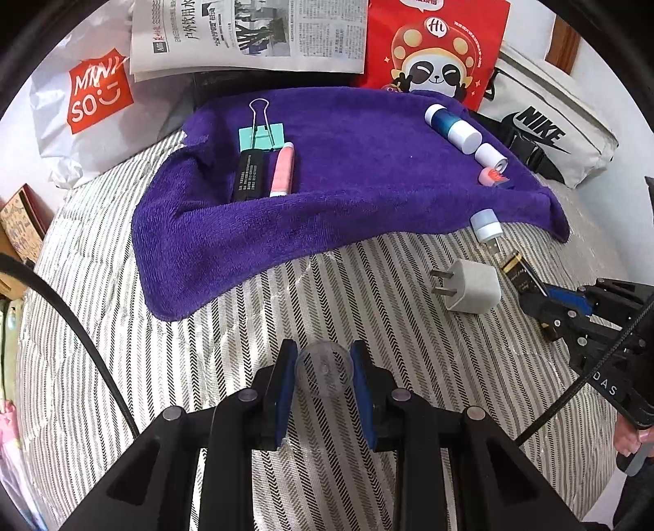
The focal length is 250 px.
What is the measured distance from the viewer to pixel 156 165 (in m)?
0.21

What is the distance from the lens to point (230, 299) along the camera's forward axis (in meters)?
0.14

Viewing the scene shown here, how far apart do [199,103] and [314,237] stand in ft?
0.90

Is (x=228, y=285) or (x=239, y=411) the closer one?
(x=239, y=411)

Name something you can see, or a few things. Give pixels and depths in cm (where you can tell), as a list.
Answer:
- clear round disc (324, 369)
- striped bedcover (285, 326): 13.3 cm
- green clip (260, 136): 19.6 cm

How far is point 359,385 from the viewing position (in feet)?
0.30

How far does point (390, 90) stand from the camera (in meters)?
0.26

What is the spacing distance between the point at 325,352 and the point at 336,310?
0.079 feet

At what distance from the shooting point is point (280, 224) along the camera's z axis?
13.3 centimetres

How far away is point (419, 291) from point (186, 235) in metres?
0.14

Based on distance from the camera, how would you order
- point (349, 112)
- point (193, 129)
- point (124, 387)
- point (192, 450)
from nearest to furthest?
point (192, 450), point (124, 387), point (193, 129), point (349, 112)

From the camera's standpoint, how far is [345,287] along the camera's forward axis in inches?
5.75

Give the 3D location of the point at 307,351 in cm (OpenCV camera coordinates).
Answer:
(-0.8, 3.5, 12.7)

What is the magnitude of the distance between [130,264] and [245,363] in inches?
4.74

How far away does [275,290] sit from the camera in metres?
0.14

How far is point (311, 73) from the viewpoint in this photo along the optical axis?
224 mm

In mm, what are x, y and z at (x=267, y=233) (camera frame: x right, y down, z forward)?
(-30, -28, 135)

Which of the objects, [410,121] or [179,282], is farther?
[410,121]
